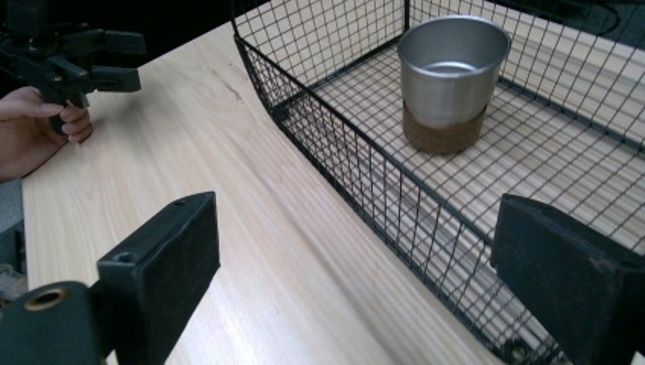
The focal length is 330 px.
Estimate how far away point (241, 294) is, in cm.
25.3
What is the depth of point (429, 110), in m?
0.251
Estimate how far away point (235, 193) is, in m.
0.314
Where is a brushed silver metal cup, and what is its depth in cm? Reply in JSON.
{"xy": [452, 79], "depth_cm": 22.2}
